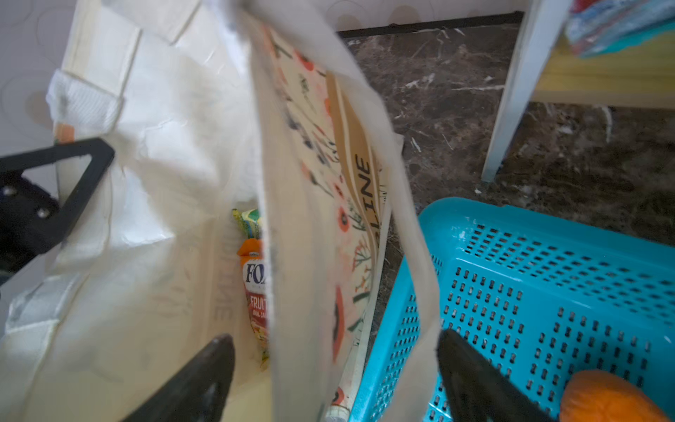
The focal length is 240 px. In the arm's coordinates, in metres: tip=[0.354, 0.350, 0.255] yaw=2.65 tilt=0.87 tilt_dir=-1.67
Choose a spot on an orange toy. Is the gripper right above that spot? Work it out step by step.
Orange toy: pixel (601, 397)
Going straight down, the gripper lands at: (396, 313)
Offset right in the picture ≈ 0.146 m
Offset up in the picture ≈ -0.059 m
Picture right, in the arm's axes = (cos(yaw), sin(yaw)) = (cos(2.65), sin(2.65)) = (-0.882, 0.472)
Picture up, in the arm's axes = (-sin(yaw), cos(yaw)) = (-0.472, -0.882)
Move = offset right × picture right + offset up × picture up = 0.146 × (-0.882, 0.472) + (-0.059) × (-0.472, -0.882) = (-0.101, 0.121) m
Target = tip + move = (0.354, 0.350) + (-0.101, 0.121) = (0.253, 0.471) m
Length of the move = √((-0.101)² + 0.121²) = 0.158 m
Lined up (within 0.02 m)? 0.158 ≥ 0.02, so no
